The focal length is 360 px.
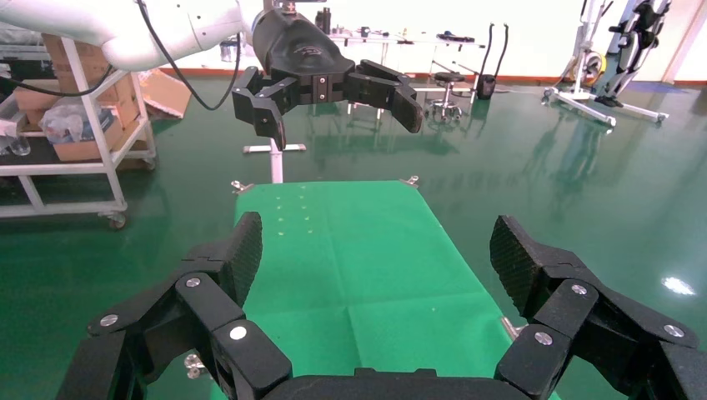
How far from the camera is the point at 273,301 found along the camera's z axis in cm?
73.9

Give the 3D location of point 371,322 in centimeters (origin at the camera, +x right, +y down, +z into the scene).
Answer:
(3.0, 22.6, 69.5)

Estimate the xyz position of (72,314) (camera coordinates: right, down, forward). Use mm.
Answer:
(-958, 374, 1215)

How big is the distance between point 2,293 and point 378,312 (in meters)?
1.43

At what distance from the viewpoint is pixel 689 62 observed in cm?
360.9

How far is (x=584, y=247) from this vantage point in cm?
170.2

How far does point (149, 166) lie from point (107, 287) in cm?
89.2

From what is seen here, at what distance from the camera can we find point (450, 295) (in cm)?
74.9

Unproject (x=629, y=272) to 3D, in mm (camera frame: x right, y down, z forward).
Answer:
(1192, 301, 1572)

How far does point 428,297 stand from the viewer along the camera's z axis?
74.6 centimetres

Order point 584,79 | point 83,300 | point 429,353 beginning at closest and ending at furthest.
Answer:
point 429,353 → point 83,300 → point 584,79

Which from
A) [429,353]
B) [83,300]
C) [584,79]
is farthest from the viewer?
[584,79]

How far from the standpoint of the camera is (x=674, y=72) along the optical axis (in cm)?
366.4

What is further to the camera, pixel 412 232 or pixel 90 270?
pixel 90 270

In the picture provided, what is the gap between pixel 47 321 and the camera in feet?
3.91

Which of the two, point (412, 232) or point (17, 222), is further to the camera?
point (17, 222)

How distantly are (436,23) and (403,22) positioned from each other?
288 millimetres

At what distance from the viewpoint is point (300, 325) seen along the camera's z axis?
2.262 feet

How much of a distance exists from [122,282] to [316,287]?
3.177 feet

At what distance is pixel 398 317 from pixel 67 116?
1.50 metres

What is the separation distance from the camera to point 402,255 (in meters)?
0.85

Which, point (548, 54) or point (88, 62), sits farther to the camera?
point (548, 54)

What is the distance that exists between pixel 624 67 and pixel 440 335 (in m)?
3.01
